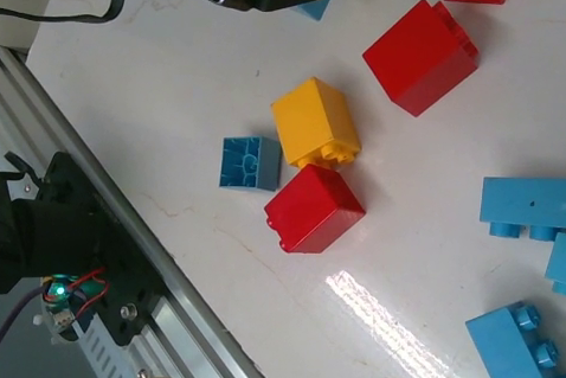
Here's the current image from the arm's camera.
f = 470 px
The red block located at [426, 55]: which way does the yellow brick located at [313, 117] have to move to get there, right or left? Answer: right
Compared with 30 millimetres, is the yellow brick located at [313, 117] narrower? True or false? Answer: false
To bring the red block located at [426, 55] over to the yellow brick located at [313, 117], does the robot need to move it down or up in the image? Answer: down
